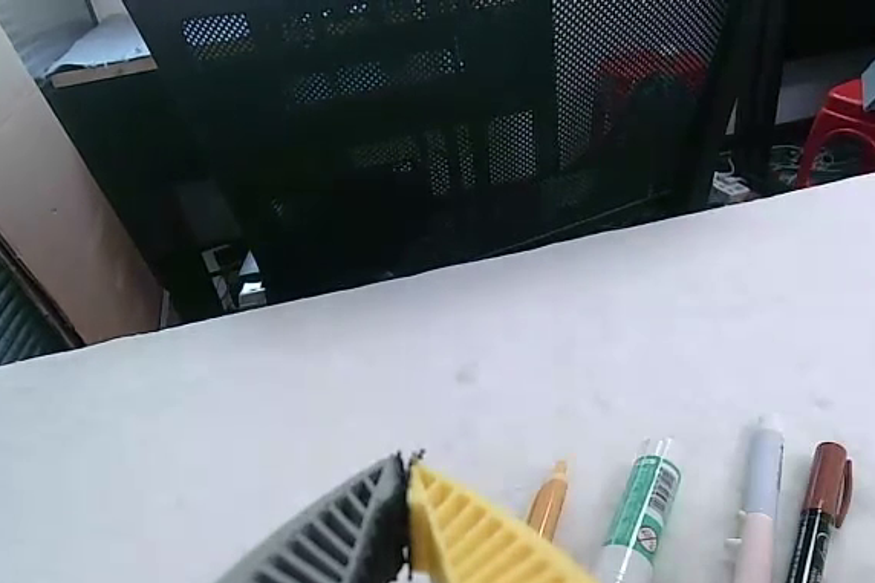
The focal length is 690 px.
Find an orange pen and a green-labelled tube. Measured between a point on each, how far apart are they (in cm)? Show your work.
Orange pen: at (546, 499), depth ≈ 27.9 cm
Green-labelled tube: at (640, 514), depth ≈ 25.6 cm
Difference in the image plane ≈ 3.1 cm
Depth difference = 27.9 - 25.6 = 2.3 cm
Total distance = √(difference in the image plane² + depth difference²) = √(3.1² + 2.3²) = 3.9 cm
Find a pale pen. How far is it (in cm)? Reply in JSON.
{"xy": [753, 521], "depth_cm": 25.8}
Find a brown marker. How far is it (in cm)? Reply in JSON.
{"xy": [808, 557], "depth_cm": 24.0}
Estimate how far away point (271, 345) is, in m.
0.413
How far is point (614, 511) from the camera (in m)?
0.277
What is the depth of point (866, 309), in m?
0.359
